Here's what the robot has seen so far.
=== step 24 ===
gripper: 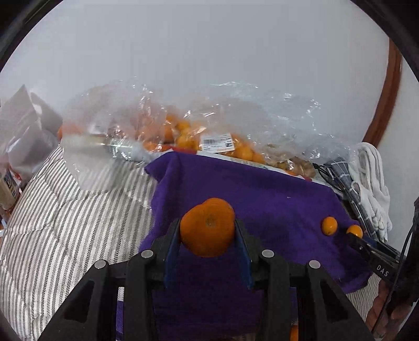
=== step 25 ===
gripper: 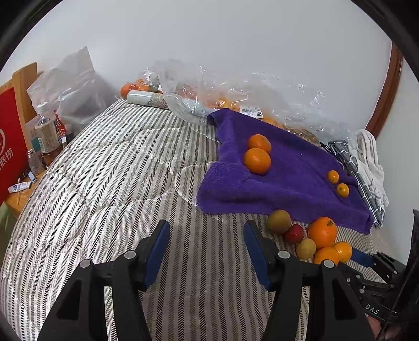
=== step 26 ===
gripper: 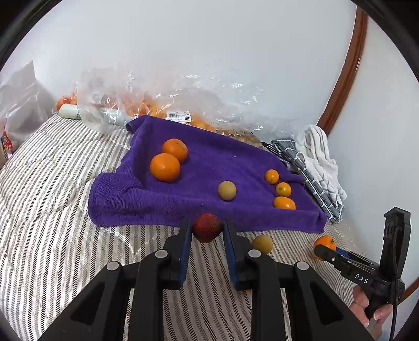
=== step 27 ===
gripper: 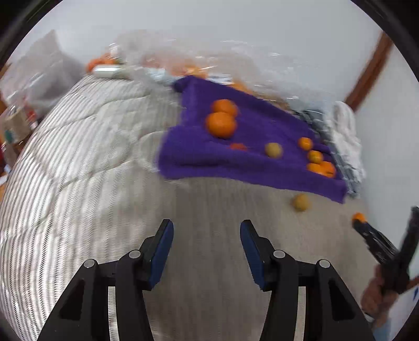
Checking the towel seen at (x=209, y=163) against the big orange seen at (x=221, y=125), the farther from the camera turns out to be the big orange.
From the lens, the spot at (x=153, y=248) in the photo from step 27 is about 8.0 centimeters away.
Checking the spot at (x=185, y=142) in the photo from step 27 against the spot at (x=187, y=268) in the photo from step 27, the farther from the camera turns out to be the spot at (x=185, y=142) in the photo from step 27.
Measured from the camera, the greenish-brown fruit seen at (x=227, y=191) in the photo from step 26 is 21.7 centimeters away.
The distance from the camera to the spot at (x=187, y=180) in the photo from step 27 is 16.5 centimeters.
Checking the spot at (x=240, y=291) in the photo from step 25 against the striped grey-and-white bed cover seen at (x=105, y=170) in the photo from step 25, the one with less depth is the spot at (x=240, y=291) in the photo from step 25.
